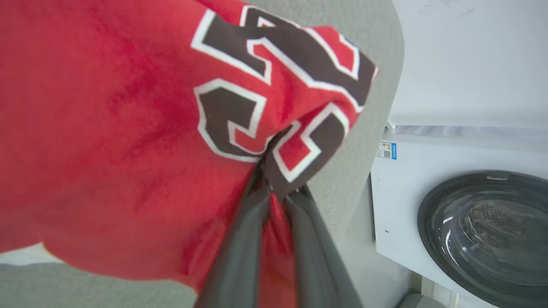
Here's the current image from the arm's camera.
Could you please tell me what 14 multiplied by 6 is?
14 multiplied by 6 is 84.
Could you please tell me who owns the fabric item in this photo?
I'm sorry, but I can't tell who owns it from a photo.
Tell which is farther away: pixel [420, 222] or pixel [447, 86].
pixel [420, 222]
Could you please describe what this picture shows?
A dark two-fingered gripper is at a piece of red fabric with dark, white-outlined markings on a grey surface, with a white front-loading washing machine off to the right.
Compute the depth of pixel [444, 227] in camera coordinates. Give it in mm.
766 millimeters
